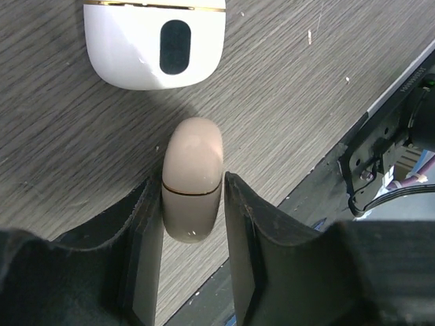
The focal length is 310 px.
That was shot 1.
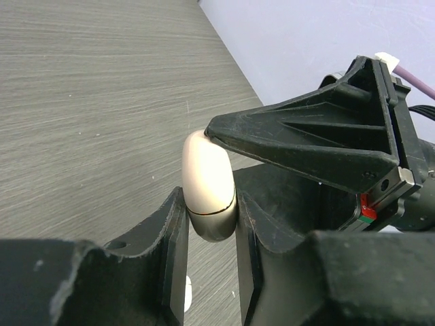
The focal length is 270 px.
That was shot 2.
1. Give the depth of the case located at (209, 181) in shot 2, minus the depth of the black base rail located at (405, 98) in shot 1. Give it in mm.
-146 mm
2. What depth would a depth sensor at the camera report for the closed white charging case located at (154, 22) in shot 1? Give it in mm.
About 100 mm
